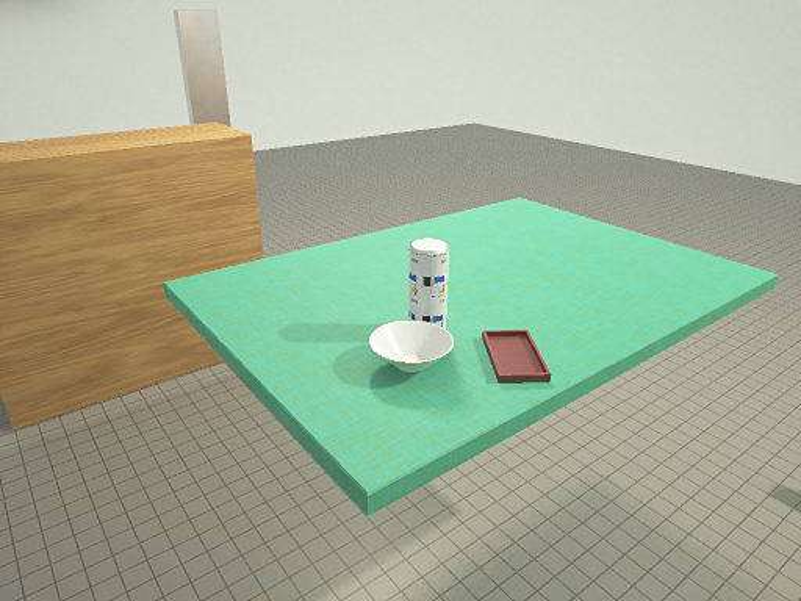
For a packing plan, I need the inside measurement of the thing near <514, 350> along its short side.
5.7 centimetres.
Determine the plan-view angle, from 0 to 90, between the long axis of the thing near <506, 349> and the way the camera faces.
3°.
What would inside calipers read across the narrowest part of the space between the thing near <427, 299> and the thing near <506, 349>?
5.1 centimetres.
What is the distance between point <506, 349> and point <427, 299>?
12.5 centimetres.
